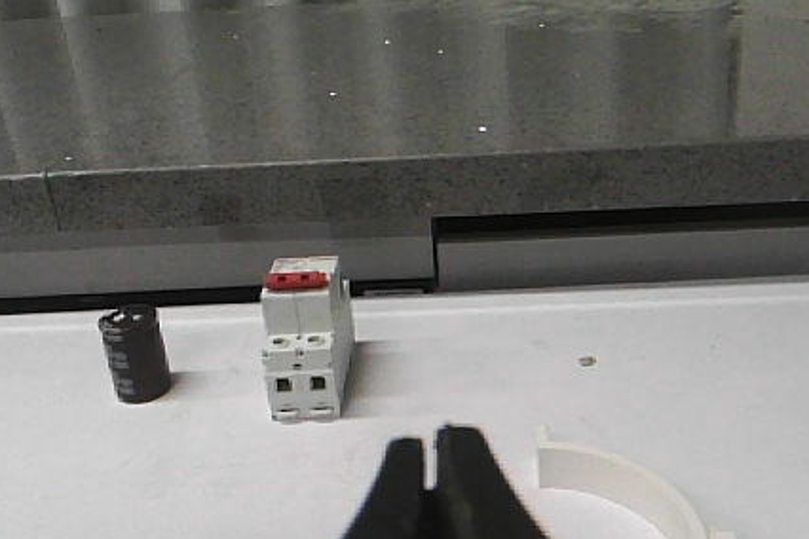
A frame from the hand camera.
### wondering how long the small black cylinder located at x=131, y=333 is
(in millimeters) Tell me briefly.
End to end, the small black cylinder located at x=131, y=333 spans about 52 millimetres.

